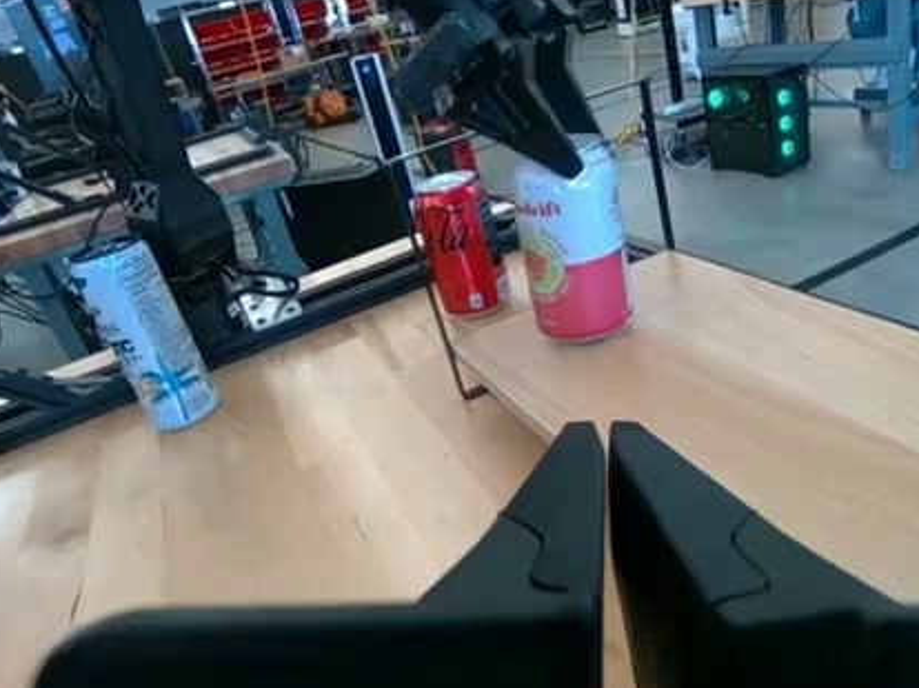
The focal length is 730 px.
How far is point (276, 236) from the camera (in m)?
2.063
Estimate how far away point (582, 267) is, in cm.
44.4
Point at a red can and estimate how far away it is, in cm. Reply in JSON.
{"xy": [451, 203], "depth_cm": 60.5}
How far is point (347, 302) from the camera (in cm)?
74.3
